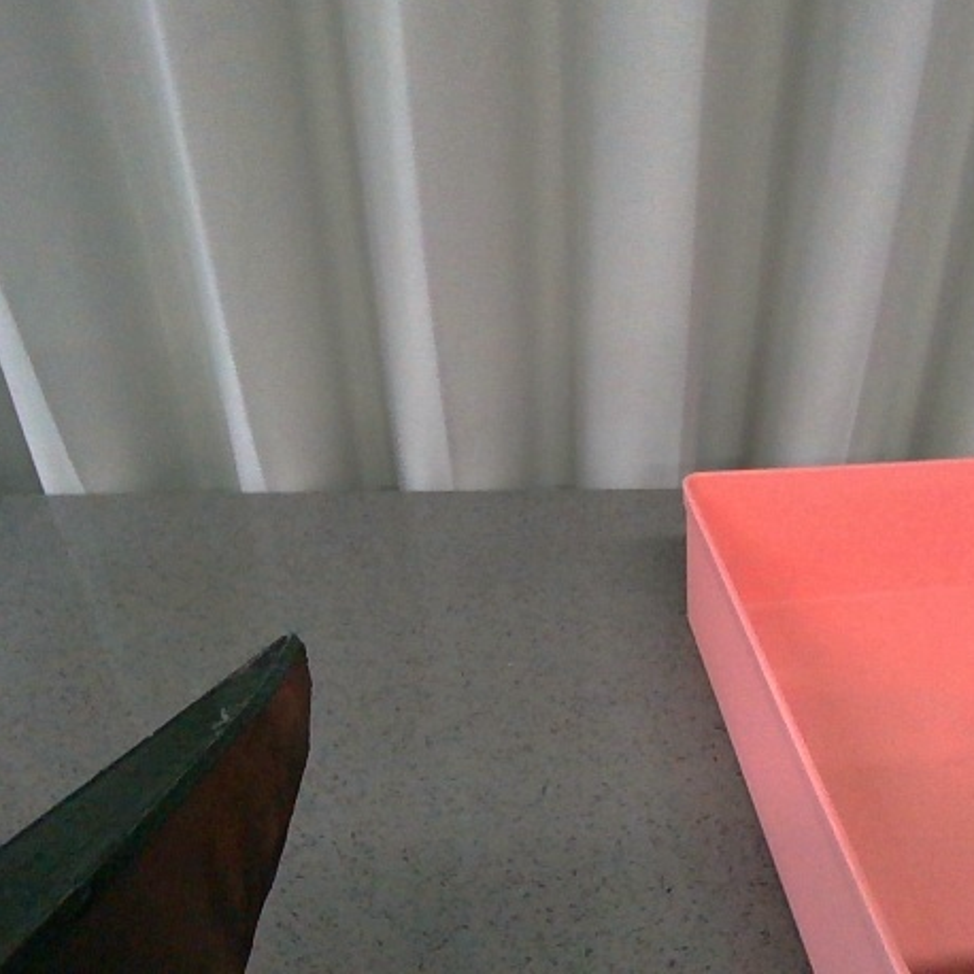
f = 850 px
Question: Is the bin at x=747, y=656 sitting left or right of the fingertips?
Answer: Right

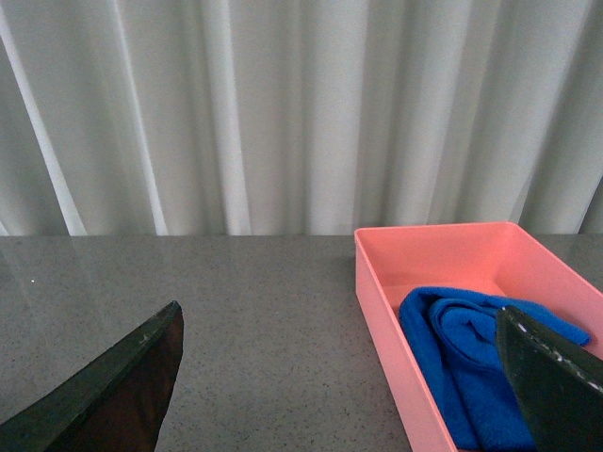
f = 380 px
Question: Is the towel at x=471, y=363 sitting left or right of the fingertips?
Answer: Right

